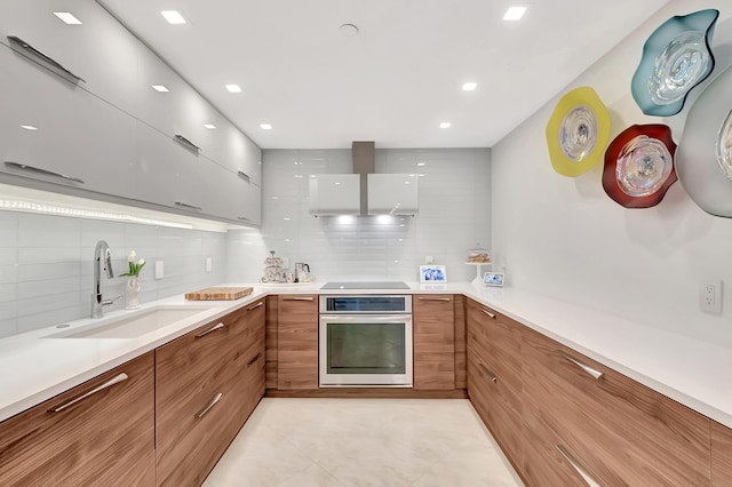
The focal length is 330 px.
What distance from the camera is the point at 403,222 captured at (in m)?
3.50

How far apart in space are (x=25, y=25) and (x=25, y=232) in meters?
0.84

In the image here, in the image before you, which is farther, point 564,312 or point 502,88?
point 502,88

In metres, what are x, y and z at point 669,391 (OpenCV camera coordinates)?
(0.78, 0.38, 0.85)

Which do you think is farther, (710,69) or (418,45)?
(418,45)

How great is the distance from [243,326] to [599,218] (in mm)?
2305

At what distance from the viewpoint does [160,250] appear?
2.40 meters

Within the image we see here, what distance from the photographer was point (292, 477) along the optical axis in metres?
1.85

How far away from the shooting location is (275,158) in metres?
3.52

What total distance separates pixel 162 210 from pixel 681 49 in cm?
247

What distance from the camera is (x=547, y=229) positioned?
7.82 ft

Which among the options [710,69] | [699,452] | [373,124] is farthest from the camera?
[373,124]

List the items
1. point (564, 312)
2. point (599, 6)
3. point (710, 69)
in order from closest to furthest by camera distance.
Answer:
point (710, 69)
point (599, 6)
point (564, 312)

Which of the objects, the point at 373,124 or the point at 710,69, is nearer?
the point at 710,69

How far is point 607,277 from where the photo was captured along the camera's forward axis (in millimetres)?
1778

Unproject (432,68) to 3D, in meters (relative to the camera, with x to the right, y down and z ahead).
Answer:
(0.39, -1.02, 1.92)

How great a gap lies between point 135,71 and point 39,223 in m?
0.83

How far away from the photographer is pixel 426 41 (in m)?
1.68

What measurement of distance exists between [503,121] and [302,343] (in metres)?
2.51

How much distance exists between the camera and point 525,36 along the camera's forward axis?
1641 mm

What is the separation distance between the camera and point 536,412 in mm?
1574

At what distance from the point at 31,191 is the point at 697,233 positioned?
2.57m

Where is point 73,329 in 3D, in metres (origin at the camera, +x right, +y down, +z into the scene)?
(-1.30, 0.38, 1.48)
